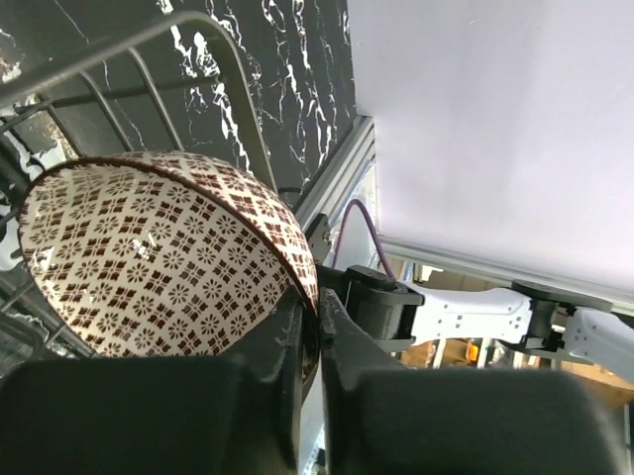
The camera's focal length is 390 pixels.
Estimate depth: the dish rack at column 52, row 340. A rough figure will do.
Roughly 22 cm from the viewpoint.
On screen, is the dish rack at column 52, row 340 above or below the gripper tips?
The dish rack at column 52, row 340 appears below the gripper tips in the 2D image.
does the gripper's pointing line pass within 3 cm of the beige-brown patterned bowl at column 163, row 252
no
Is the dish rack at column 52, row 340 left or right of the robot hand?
Left, I think.
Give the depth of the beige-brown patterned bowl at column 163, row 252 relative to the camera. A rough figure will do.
The beige-brown patterned bowl at column 163, row 252 sits about 18 cm away.
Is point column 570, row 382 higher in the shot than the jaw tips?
No.
